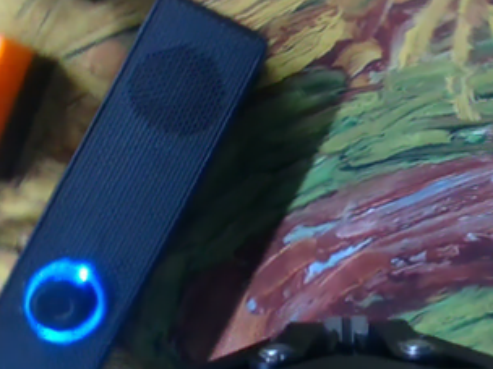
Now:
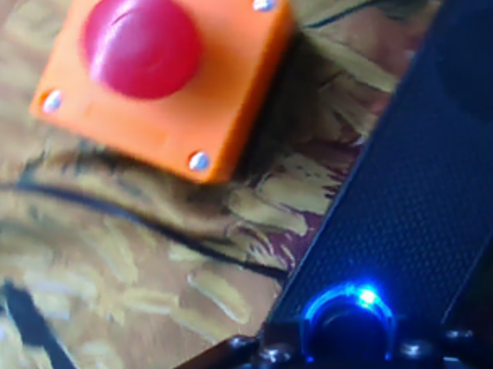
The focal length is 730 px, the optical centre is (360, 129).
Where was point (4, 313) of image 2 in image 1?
out of view
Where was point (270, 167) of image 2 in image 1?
[29, 170]
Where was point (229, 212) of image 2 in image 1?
out of view
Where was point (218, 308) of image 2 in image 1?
out of view
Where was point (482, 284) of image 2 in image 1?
[206, 256]
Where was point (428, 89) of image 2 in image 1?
[123, 110]
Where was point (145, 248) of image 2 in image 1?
out of view
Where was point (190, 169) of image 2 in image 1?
out of view
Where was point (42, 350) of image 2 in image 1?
out of view
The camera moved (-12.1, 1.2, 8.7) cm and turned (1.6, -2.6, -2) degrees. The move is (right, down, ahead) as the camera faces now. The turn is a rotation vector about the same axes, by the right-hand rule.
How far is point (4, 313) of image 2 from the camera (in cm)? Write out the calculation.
Same point in image 1: out of view, so can't triangulate
Estimated depth ≈ 32.0 cm
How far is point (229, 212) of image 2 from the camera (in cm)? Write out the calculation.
Same point in image 1: out of view, so can't triangulate
Estimated depth ≈ 31.8 cm
